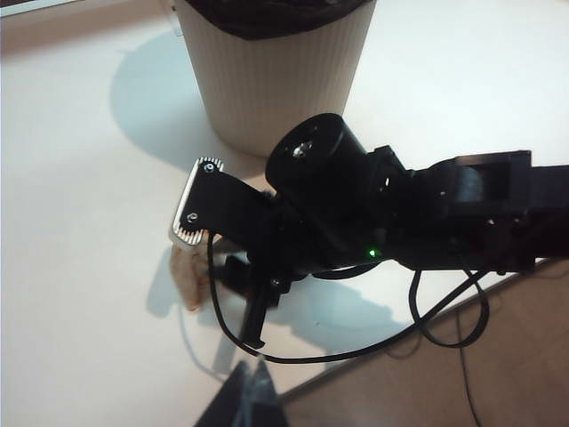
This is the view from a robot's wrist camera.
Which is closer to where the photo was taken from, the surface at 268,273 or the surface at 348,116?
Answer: surface at 268,273
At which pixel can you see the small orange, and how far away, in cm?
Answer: Not in the image.
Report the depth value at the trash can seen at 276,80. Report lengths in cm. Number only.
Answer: 40.2
